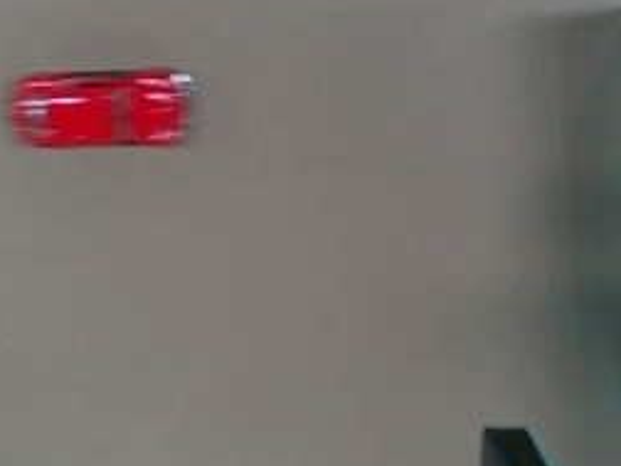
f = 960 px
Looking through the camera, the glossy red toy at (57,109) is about 0.586 m away.
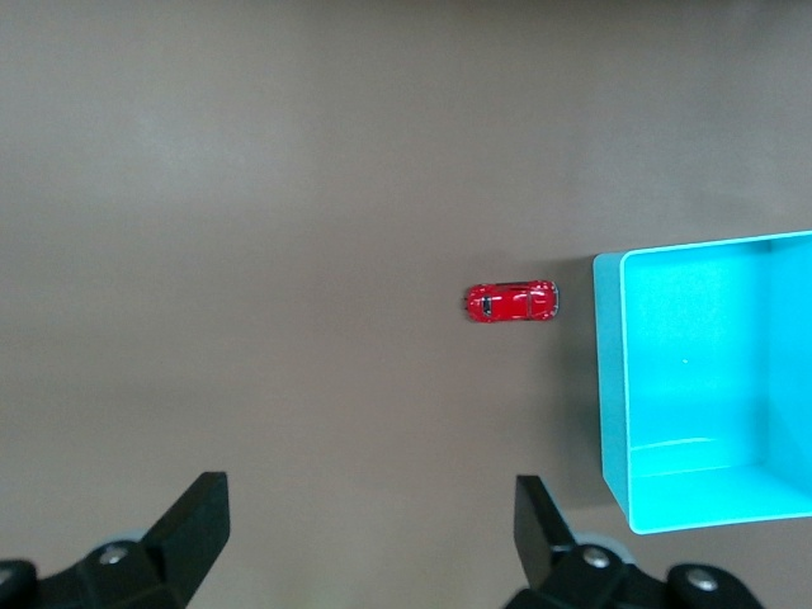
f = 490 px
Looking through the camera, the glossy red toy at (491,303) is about 0.584 m away.
